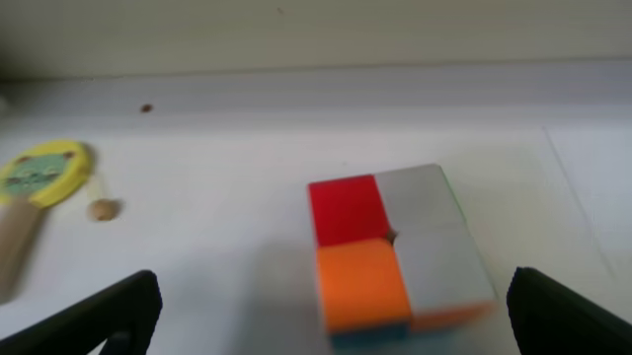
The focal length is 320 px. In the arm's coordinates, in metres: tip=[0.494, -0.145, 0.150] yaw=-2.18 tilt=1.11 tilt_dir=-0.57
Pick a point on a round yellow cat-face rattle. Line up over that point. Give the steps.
Round yellow cat-face rattle: pixel (46, 172)
Where the gripper would land: (316, 299)
Gap right in the image ≈ -0.167 m
Gap up in the image ≈ 0.084 m
Image right, in the arm's axes = (cos(yaw), sin(yaw)) = (cos(-2.18), sin(-2.18)) = (-0.572, -0.820)
Image up, in the arm's axes = (-sin(yaw), cos(yaw)) = (0.820, -0.572)
Move = gap right × image right + gap up × image up = -0.167 × (-0.572, -0.820) + 0.084 × (0.820, -0.572) = (0.164, 0.089) m
New position = tip + move = (0.494, -0.145) + (0.164, 0.089) = (0.658, -0.056) m
Length of the move = √(0.164² + 0.089²) = 0.187 m
Lined up before moving (within 0.02 m)? 0.187 ≥ 0.02, so no
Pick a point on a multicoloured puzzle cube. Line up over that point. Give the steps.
Multicoloured puzzle cube: pixel (405, 281)
Where the gripper would land: (316, 299)
Gap right in the image ≈ 0.028 m
Gap up in the image ≈ 0.006 m
Image right, in the arm's axes = (cos(yaw), sin(yaw)) = (cos(-2.18), sin(-2.18)) = (-0.572, -0.820)
Image up, in the arm's axes = (-sin(yaw), cos(yaw)) = (0.820, -0.572)
Move = gap right × image right + gap up × image up = 0.028 × (-0.572, -0.820) + 0.006 × (0.820, -0.572) = (-0.011, -0.026) m
New position = tip + move = (0.494, -0.145) + (-0.011, -0.026) = (0.483, -0.171) m
Length of the move = √((-0.011)² + (-0.026)²) = 0.028 m
Lined up before moving (within 0.02 m)? 0.028 ≥ 0.02, so no
